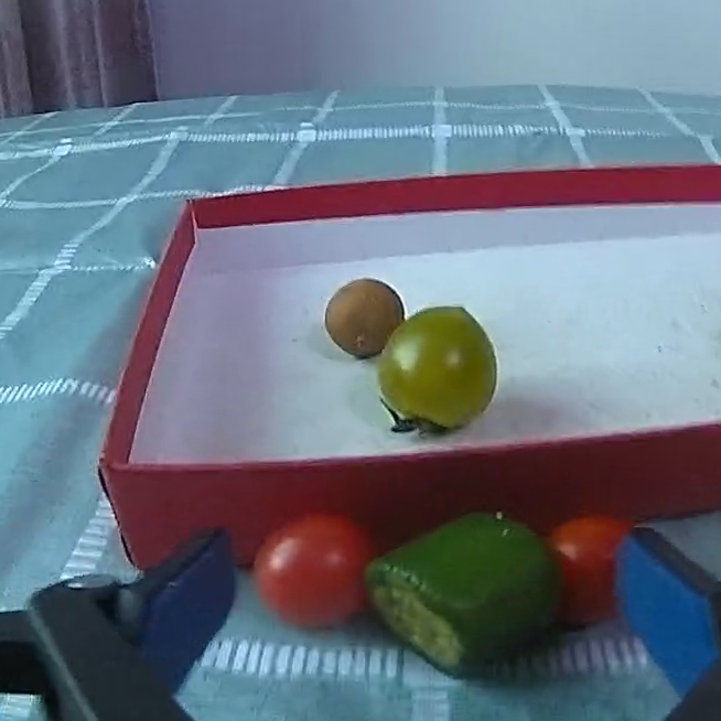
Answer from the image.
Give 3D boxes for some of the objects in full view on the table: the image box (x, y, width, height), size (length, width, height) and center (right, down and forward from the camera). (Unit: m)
- green cucumber piece: [364, 514, 195, 161], [0.034, 0.025, 0.027], [0.022, 0.053, 0.163] m
- red cherry tomato: [252, 515, 124, 113], [0.026, 0.014, 0.021], [-0.010, 0.049, 0.179] m

